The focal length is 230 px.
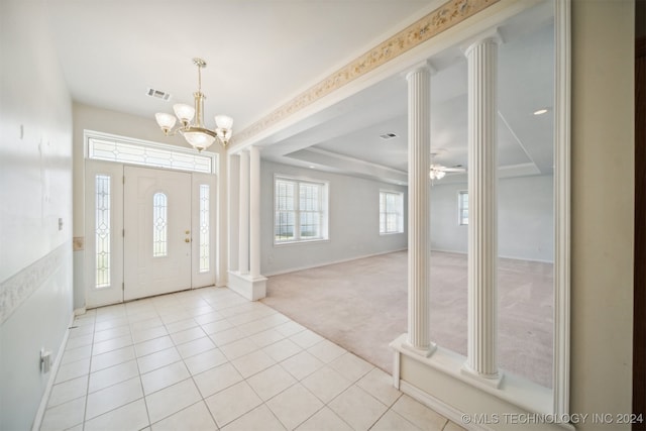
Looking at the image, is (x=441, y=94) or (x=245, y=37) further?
(x=441, y=94)

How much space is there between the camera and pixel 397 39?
195cm

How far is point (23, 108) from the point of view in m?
1.38

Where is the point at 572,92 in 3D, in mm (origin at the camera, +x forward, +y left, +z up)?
(1219, -1304, 643)

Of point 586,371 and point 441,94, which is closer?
point 586,371

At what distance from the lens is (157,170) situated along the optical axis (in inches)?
159

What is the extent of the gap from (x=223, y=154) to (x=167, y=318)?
306cm

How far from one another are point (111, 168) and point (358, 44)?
3991mm

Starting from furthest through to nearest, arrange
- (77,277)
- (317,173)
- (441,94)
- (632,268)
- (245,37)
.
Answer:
(317,173)
(77,277)
(441,94)
(245,37)
(632,268)

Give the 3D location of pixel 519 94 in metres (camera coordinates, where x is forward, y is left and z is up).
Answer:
(2.62, -2.20, 1.36)

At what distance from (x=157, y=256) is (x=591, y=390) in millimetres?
5089

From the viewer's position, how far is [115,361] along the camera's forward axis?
7.36ft

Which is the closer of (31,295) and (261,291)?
(31,295)

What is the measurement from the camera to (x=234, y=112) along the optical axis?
361 centimetres

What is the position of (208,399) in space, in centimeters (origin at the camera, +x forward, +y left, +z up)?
(179, 88, -141)

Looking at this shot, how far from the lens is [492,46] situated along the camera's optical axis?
1537 millimetres

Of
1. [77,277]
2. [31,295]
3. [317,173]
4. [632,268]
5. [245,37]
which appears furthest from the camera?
[317,173]

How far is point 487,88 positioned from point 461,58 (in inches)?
18.3

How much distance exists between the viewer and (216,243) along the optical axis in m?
4.68

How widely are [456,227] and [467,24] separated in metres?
8.79

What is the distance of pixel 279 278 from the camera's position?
5.40m

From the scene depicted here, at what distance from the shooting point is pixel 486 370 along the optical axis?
1.50 metres

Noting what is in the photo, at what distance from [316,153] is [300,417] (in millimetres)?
5003
